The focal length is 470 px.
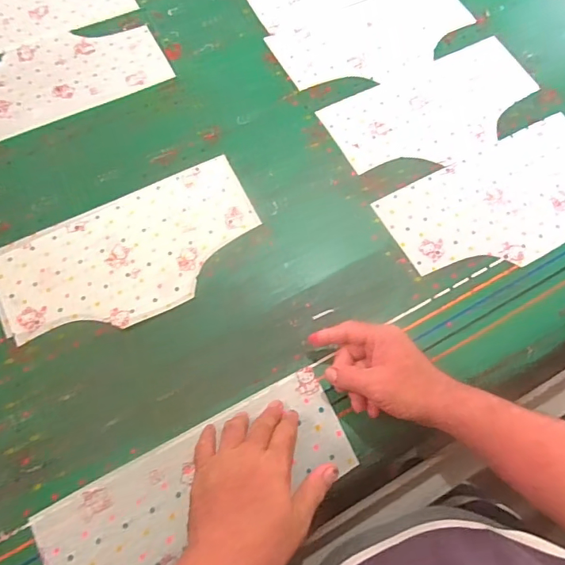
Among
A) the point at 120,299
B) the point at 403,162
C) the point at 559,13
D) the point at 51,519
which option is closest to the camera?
the point at 51,519

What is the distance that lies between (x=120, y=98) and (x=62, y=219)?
212 mm

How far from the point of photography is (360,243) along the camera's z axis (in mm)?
604

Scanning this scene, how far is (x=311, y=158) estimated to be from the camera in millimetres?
653

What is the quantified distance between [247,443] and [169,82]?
0.55 metres

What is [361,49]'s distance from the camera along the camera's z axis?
2.375ft

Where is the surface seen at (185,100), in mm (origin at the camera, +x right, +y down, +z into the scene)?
(-145, -276, 699)

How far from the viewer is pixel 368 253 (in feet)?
1.96

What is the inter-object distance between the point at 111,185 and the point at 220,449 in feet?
1.31

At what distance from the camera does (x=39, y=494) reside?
51.0 cm

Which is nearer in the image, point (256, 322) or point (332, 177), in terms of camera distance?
point (256, 322)

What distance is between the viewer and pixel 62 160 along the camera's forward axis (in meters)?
0.67

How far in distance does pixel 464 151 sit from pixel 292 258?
299 millimetres

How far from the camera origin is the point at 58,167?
663 millimetres

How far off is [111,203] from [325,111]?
330 mm

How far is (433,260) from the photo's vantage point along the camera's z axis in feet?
1.96

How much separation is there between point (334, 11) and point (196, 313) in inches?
22.05

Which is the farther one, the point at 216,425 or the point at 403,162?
the point at 403,162

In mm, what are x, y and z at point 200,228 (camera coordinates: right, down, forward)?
(-108, -72, 620)

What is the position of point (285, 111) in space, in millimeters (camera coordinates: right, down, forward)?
(5, -254, 682)

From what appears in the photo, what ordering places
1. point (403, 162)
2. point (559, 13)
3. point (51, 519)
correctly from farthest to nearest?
point (559, 13) > point (403, 162) > point (51, 519)

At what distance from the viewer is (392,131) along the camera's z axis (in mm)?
669

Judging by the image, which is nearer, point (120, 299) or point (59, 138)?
point (120, 299)
